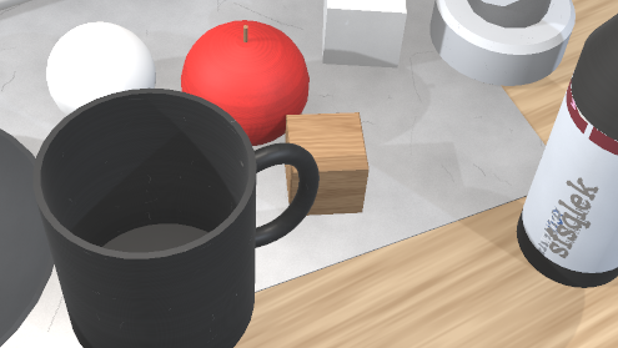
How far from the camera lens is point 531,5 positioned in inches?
22.51

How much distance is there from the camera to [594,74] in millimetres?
419

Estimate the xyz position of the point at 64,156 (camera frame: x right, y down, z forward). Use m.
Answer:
(-0.108, -0.008, 0.439)

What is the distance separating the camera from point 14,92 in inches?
22.77

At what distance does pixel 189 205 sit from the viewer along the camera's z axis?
506 mm

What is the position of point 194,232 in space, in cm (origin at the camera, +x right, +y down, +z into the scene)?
(-6.0, 3.1, 51.9)

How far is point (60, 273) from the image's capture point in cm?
43.1

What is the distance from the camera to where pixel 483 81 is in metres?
0.598

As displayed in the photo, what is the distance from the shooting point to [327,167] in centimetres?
50.4

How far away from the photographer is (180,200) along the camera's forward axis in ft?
1.654

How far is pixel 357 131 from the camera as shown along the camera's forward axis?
0.521m
